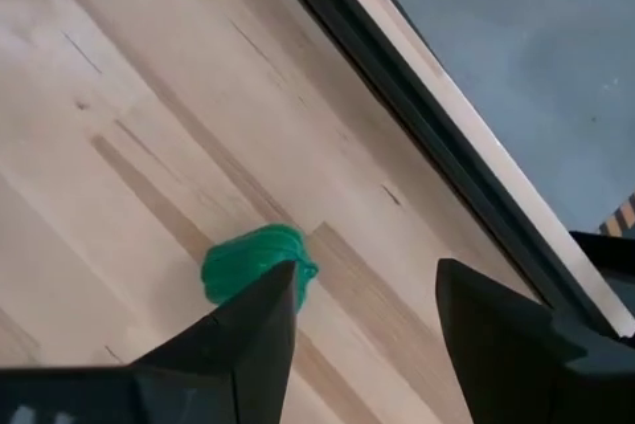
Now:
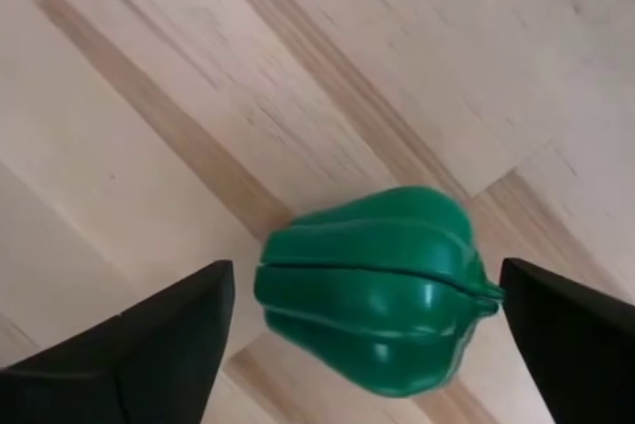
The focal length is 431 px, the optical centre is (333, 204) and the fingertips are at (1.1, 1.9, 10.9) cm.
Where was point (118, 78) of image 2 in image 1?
[129, 179]
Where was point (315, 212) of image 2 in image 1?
[226, 241]
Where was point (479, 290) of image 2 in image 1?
[308, 262]
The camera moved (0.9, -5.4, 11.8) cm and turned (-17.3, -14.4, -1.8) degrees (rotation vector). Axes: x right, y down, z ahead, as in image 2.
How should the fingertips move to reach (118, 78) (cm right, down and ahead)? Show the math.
Match in image 1: (129, 179)
Lens distortion: small
Without the rotation = (129, 179) rotated by (17.3, 14.4, 1.8) degrees = (245, 44)
Parallax in x = 245 − 118 = 127 px
Pixels from centre = 245 − 333 = -88 px
Depth = (focal length × move right − pixels from centre × move ahead) ÷ parallax = (431 × 0.9 − (-88) × 11.8) ÷ 127 = (387.9 − (-1038.4)) ÷ 127 = 1426.3 ÷ 127 = 11.2 cm
Right of the camera = (x − centre x) × depth ÷ focal length = (118 − 333) × 11.2 ÷ 431 = -5.6 cm
Down from the camera = (y − centre y) × depth ÷ focal length = (78 − 204) × 11.2 ÷ 431 = -3.3 cm
Offset = (right, down, depth) − fingertips = (-5.6, -3.3, 11.2) − (1.1, 1.9, 10.9) = (-6.7, -5.2, 0.3) cm
Between the fingers? no
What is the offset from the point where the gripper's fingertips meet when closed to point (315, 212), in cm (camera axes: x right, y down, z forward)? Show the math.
Match in image 1: (226, 241)
Lens distortion: small
Without the rotation = (226, 241) rotated by (17.3, 14.4, 1.8) degrees = (337, 108)
Parallax in y = 108 − 212 = -104 px
Pixels from centre = 108 − 204 = -96 px
Depth = (focal length × move down − pixels from centre × move ahead) ÷ parallax = (431 × (-5.4) − (-96) × 11.8) ÷ (-104) = (-2327.4 − (-1132.8)) ÷ (-104) = -1194.6 ÷ (-104) = 11.5 cm
Right of the camera = (x − centre x) × depth ÷ focal length = (315 − 333) × 11.5 ÷ 431 = -0.5 cm
Down from the camera = (y − centre y) × depth ÷ focal length = (212 − 204) × 11.5 ÷ 431 = 0.2 cm
Offset = (right, down, depth) − fingertips = (-0.5, 0.2, 11.5) − (1.1, 1.9, 10.9) = (-1.6, -1.7, 0.6) cm
Between the fingers? maybe
